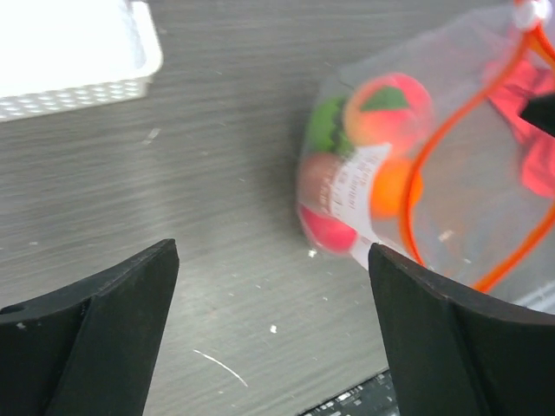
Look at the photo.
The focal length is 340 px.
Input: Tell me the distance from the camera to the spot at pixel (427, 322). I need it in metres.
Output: 0.092
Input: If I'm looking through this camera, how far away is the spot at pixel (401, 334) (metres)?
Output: 0.110
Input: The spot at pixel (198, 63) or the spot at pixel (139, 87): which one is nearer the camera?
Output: spot at pixel (139, 87)
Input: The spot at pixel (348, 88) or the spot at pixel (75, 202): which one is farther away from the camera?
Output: spot at pixel (348, 88)
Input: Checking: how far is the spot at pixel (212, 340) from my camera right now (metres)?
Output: 0.394
